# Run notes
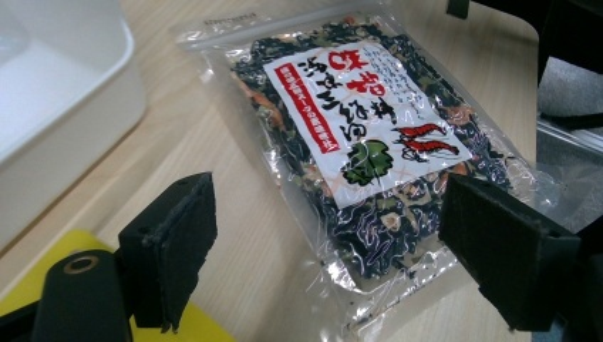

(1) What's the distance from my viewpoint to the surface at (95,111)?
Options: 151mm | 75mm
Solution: 151mm
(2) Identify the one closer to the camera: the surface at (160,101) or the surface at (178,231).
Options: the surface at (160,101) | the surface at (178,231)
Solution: the surface at (178,231)
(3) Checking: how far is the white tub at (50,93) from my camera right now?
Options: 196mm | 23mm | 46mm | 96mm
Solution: 196mm
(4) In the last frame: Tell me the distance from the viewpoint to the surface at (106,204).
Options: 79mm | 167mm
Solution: 167mm
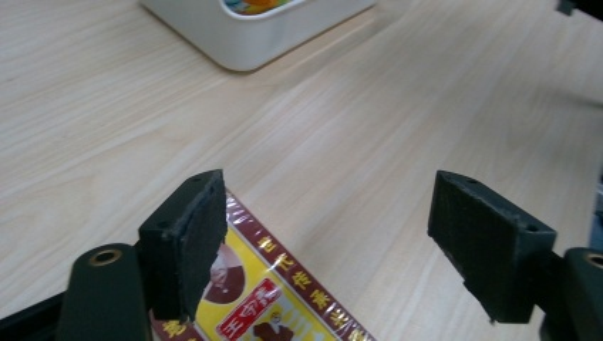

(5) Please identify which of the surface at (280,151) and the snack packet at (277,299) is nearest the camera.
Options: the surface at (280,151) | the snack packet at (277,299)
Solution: the snack packet at (277,299)
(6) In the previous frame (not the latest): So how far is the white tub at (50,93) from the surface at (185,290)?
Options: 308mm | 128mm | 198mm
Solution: 198mm
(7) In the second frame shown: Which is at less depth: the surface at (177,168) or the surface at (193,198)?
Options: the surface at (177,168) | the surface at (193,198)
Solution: the surface at (193,198)
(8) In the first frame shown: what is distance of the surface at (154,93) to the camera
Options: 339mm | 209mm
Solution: 209mm
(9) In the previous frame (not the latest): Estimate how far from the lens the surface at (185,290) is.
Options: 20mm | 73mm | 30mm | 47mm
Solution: 73mm
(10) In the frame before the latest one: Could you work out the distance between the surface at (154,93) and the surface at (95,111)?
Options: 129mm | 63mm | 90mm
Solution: 63mm
